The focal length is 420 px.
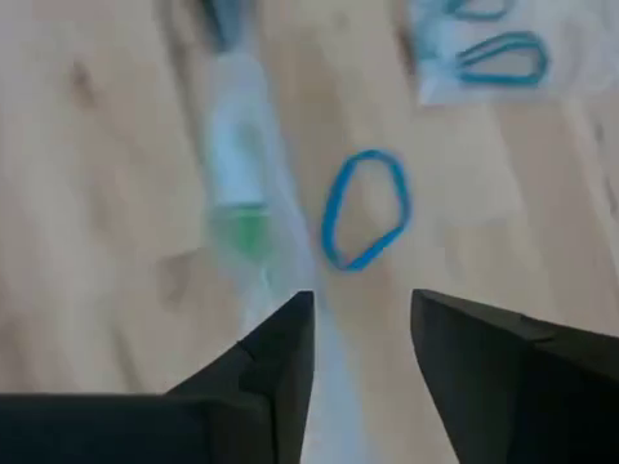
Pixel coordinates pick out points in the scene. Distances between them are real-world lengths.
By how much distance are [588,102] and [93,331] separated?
31.8 cm

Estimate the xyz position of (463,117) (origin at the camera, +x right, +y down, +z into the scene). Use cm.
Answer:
(9.1, -6.7, 24.3)

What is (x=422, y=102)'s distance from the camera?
0.243 metres

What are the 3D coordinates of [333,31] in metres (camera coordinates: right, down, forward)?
(0.014, -0.117, 0.244)

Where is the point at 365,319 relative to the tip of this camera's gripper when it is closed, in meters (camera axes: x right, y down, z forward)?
(0.018, 0.031, 0.130)

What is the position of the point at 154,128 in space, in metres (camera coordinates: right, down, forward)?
(-0.088, -0.059, 0.241)

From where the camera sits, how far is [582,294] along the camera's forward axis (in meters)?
0.240

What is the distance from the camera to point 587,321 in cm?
23.9

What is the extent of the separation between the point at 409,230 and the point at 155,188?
14.7cm

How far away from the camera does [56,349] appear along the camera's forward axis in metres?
0.236

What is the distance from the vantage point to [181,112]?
0.241 m

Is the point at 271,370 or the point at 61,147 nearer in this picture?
the point at 271,370

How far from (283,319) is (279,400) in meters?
0.022

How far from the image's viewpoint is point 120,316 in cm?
23.7

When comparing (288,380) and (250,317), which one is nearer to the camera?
(288,380)

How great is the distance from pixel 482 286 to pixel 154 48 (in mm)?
235

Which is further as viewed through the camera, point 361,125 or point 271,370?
point 361,125

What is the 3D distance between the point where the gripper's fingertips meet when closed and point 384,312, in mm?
136

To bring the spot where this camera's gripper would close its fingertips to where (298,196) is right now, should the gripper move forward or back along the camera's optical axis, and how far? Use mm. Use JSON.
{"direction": "forward", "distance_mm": 132}

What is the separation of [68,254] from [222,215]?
0.291 ft

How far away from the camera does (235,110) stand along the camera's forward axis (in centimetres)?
24.2

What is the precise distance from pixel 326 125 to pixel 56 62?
15.9cm

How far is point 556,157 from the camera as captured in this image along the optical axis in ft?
0.796

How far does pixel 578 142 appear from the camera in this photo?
243 mm

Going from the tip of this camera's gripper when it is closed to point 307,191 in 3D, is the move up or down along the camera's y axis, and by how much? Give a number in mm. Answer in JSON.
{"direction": "up", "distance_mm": 42}
